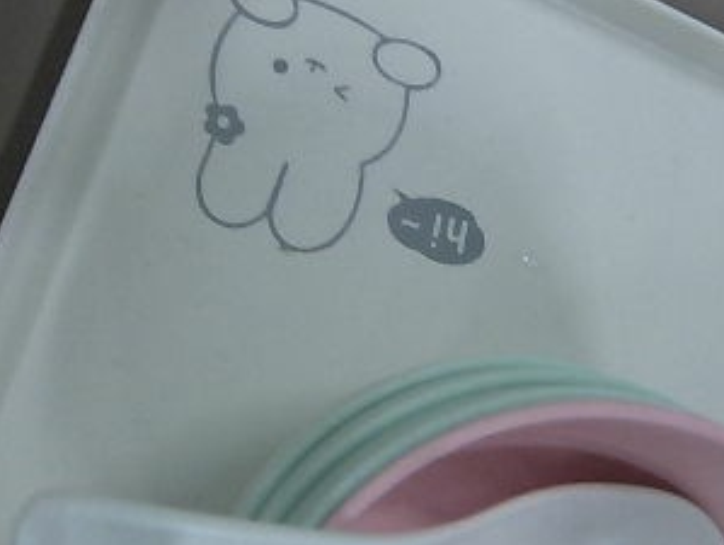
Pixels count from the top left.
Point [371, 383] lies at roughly 12 inches from the camera.
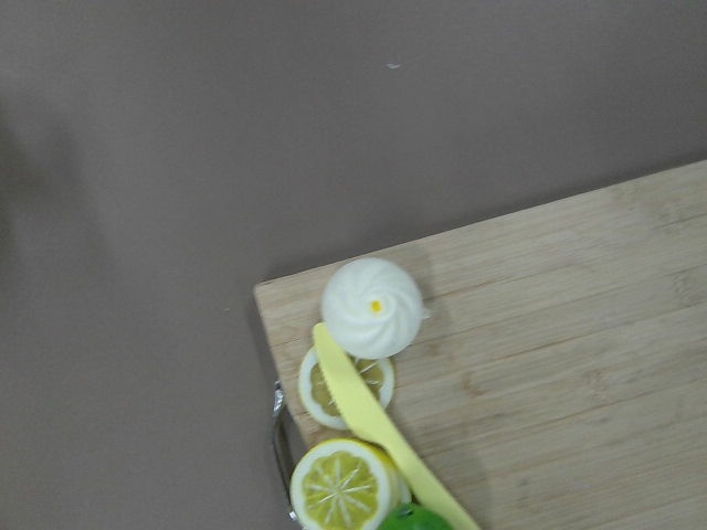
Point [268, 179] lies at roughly 14 inches from the camera.
